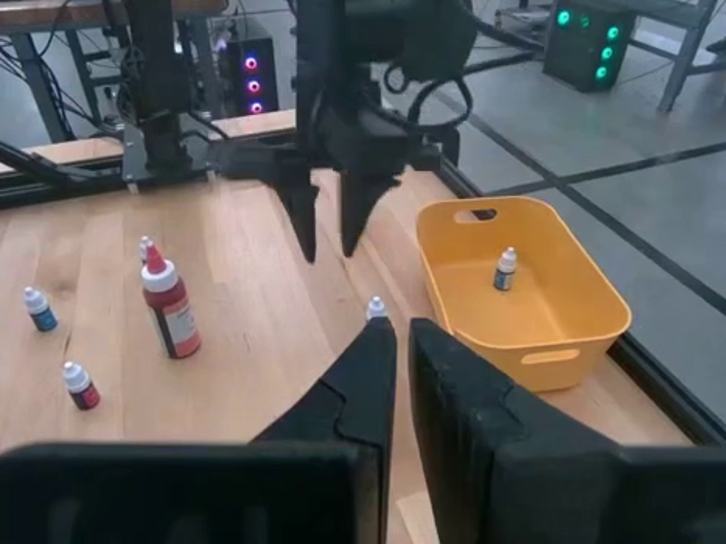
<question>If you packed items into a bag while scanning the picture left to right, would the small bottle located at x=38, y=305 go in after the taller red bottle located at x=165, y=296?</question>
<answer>No.</answer>
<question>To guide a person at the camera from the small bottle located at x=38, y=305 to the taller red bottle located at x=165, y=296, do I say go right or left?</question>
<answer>Right.</answer>
